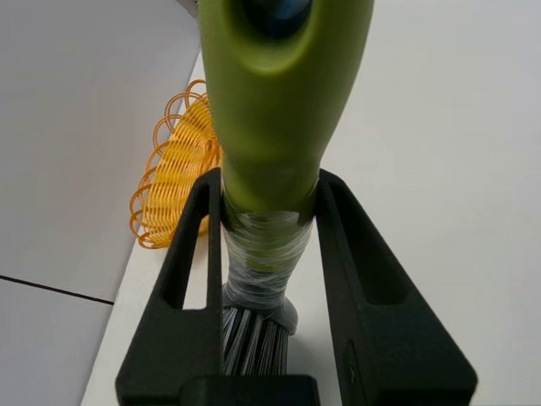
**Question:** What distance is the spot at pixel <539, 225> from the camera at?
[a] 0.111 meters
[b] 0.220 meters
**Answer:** b

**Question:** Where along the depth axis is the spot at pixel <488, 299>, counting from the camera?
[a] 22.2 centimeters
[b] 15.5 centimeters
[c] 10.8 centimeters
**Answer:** a

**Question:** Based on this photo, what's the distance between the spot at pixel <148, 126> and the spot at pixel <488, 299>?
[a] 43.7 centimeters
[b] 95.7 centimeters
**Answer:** a

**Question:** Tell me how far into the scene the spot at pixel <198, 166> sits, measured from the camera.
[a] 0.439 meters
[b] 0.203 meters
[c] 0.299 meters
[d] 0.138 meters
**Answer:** a

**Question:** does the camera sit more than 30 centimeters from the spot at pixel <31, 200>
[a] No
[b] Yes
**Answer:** b

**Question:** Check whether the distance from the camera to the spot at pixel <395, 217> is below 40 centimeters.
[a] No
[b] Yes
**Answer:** b

